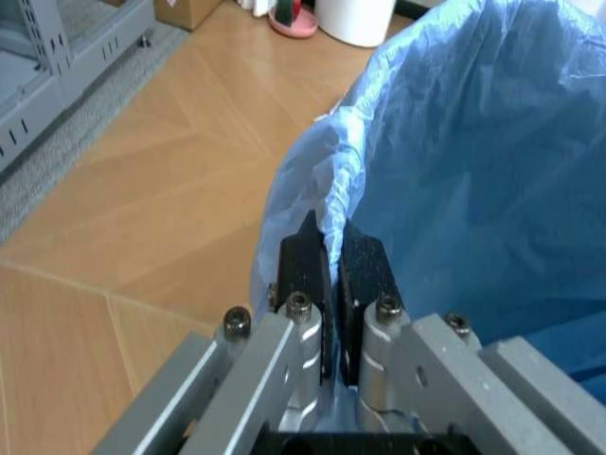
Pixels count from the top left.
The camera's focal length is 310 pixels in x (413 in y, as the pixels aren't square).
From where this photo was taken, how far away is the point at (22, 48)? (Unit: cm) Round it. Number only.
65

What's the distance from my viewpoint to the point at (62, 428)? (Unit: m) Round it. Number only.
0.40

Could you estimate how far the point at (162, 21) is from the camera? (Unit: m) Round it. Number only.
1.08

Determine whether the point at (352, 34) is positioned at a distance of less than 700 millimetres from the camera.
no

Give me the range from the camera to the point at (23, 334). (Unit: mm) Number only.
455

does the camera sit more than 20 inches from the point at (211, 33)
yes

